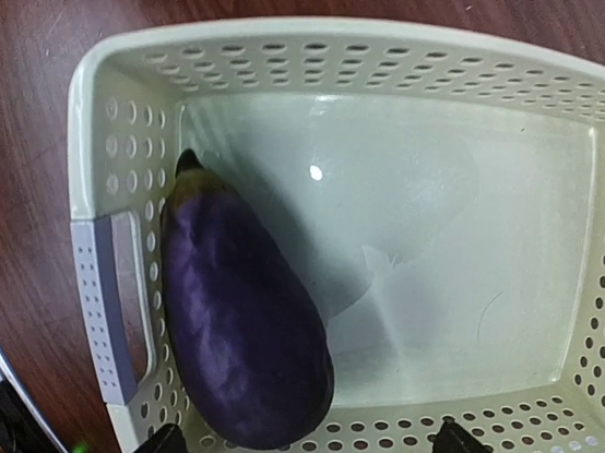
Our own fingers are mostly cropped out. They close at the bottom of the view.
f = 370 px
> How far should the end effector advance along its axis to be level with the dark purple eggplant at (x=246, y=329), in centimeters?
Estimated 5.8 cm.
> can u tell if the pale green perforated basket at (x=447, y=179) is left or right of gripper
That's right.
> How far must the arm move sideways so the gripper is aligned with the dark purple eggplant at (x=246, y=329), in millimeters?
25 mm to the left, approximately.
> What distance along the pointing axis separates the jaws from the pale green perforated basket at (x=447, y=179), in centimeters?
13.1 cm along the approach axis.
